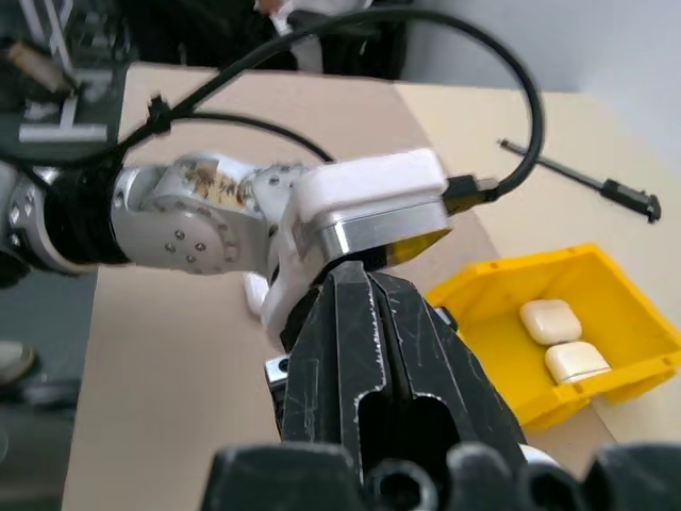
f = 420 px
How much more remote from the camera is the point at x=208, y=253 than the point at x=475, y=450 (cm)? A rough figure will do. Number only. 17
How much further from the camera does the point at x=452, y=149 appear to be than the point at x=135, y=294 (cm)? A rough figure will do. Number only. 23
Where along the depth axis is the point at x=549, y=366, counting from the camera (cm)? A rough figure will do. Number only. 35
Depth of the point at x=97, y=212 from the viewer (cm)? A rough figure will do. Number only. 22
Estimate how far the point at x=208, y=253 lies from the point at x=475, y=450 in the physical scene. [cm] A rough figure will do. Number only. 19
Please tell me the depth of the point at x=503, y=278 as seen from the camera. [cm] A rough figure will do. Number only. 33
